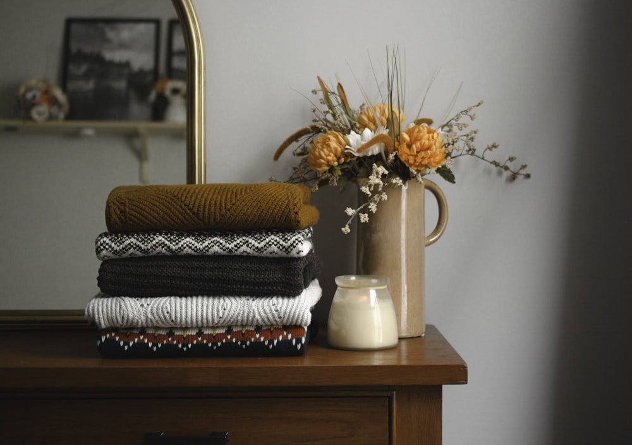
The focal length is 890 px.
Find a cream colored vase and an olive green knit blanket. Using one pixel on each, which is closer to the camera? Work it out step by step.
Cream colored vase: pixel (402, 250), depth ≈ 122.4 cm
Olive green knit blanket: pixel (210, 207), depth ≈ 110.3 cm
Compare the depths: 110.3 < 122.4
Closer: olive green knit blanket
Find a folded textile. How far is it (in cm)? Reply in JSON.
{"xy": [203, 310], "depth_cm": 110.3}
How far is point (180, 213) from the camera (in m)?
1.106
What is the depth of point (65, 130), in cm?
133.7
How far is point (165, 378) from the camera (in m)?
1.071
